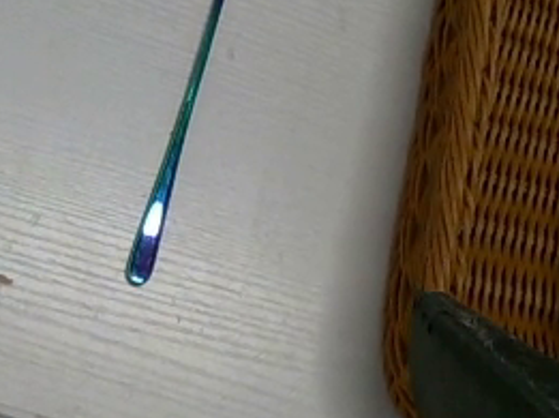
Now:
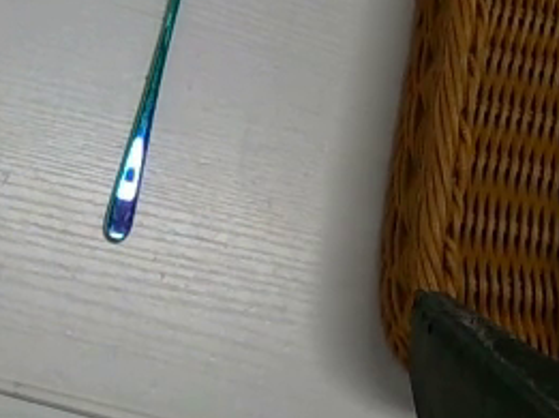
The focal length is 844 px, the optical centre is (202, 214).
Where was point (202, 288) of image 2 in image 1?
[216, 333]
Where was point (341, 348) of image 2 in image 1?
[344, 397]
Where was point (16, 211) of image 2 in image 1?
[44, 251]
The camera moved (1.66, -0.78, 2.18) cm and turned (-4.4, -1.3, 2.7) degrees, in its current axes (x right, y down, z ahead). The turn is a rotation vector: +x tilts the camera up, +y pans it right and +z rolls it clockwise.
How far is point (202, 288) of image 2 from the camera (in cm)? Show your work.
Match in image 1: (216, 333)
Lens distortion: small
Without the rotation = (216, 333) rotated by (4.4, 1.3, -2.7) degrees = (239, 266)
Disparity in x = 239 - 202 = 37 px
Pixels from centre = 239 - 202 = 37 px
Depth = (focal length * move right - pixels from centre * move ahead) / disparity = (844 * 1.66 - 37 * 2.18) / 37 = (1401.04 - 80.66) / 37 = 1320.38 / 37 = 35.7 cm
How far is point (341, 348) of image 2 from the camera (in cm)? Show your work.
Match in image 1: (344, 397)
Lens distortion: small
Without the rotation = (344, 397) rotated by (4.4, 1.3, -2.7) degrees = (369, 324)
Disparity in x = 369 - 341 = 28 px
Pixels from centre = 369 - 202 = 167 px
Depth = (focal length * move right - pixels from centre * move ahead) / disparity = (844 * 1.66 - 167 * 2.18) / 28 = (1401.04 - 364.06) / 28 = 1036.98 / 28 = 37.0 cm
